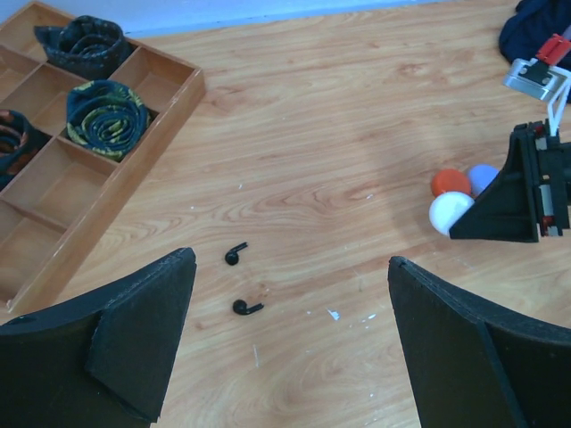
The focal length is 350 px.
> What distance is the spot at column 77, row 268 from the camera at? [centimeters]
37 centimeters.
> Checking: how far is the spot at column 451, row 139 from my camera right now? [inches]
20 inches.
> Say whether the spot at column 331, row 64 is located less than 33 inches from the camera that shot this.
Yes.
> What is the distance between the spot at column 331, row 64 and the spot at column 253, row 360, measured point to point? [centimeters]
44 centimeters.
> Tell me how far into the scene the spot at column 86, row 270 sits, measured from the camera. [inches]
15 inches.
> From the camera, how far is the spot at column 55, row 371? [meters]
0.06 meters.
